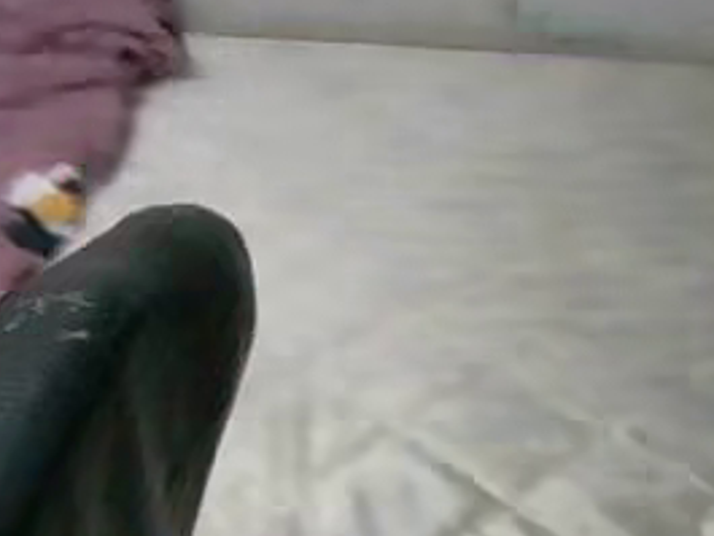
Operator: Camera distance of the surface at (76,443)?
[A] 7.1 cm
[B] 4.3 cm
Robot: [A] 7.1 cm
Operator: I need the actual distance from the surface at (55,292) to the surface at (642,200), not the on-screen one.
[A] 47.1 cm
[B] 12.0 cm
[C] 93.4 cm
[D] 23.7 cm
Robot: [C] 93.4 cm
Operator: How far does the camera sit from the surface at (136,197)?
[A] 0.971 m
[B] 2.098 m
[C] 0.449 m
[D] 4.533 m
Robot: [A] 0.971 m
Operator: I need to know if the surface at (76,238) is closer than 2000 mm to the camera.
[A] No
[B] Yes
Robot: [B] Yes
